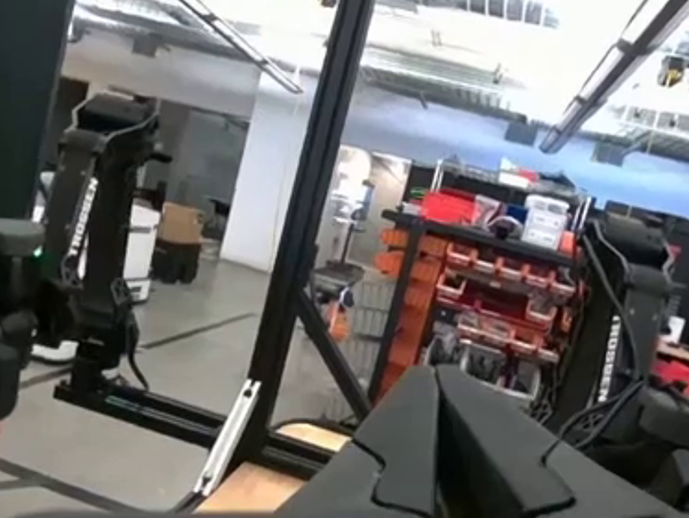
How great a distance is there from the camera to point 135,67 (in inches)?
199.16

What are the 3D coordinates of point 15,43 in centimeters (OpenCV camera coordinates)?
(-92.6, -60.6, 175.4)

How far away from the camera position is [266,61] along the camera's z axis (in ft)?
16.637

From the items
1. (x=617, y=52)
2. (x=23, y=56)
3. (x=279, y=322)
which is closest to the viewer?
(x=279, y=322)

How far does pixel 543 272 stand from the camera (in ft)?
7.208

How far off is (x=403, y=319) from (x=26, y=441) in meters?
1.565

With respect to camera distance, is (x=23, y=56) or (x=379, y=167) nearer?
(x=23, y=56)

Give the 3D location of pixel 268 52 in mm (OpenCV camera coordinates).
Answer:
(-616, -1691, 5051)

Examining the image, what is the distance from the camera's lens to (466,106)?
4735 mm

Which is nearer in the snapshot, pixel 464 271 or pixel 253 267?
pixel 464 271

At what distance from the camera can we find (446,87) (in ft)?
15.643

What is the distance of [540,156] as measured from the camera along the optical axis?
4.820 metres

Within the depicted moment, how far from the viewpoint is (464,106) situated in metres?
4.739

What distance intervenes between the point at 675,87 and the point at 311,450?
439.2 cm

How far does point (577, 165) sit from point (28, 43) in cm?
405.8

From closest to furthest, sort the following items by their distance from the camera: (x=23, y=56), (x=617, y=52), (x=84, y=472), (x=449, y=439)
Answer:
(x=449, y=439) → (x=23, y=56) → (x=84, y=472) → (x=617, y=52)

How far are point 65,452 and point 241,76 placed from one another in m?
3.602

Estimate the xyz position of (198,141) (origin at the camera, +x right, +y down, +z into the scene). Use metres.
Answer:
(-1.209, -0.972, 5.105)

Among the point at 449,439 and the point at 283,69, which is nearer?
the point at 449,439

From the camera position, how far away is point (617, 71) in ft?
10.574

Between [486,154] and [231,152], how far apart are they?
6.925 ft

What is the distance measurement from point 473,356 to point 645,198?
301.5 cm

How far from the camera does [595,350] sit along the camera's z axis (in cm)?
59.0
